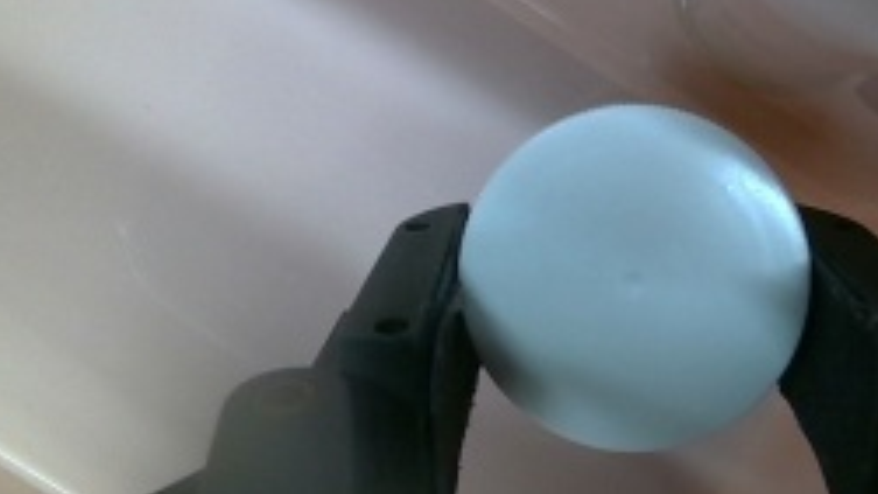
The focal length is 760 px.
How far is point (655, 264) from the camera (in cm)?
8.5
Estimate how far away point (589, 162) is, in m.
0.086
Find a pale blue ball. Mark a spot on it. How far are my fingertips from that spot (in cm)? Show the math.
Where the fingertips would meet: at (615, 264), depth ≈ 11.2 cm
Pale blue ball: at (631, 299), depth ≈ 8.5 cm
Ahead = object depth - fingertip depth = 8.5 - 11.2 = -2.7 cm
Right of the fingertips ≈ 0.0 cm
Down from the fingertips ≈ 0.2 cm
Distance = √(ahead² + right² + down²) = √((-2.7)² + 0.0² + 0.2²) = 2.7 cm
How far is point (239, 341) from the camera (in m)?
0.164
